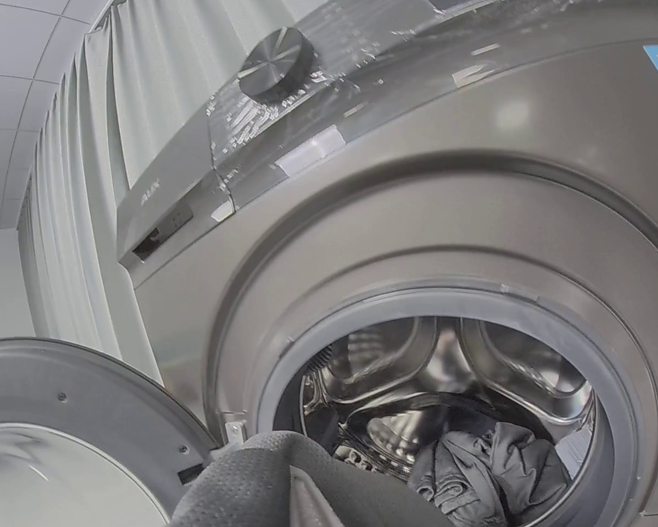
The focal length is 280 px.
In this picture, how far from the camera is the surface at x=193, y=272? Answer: Around 24.7 cm.
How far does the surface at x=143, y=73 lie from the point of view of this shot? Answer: 104.8 cm.
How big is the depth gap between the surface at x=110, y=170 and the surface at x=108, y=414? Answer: About 95.1 cm.
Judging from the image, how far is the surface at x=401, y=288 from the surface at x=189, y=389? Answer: 25.3 cm
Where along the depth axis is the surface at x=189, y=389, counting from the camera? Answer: Maybe 27.0 cm.
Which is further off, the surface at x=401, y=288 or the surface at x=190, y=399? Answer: The surface at x=190, y=399 lies farther out.
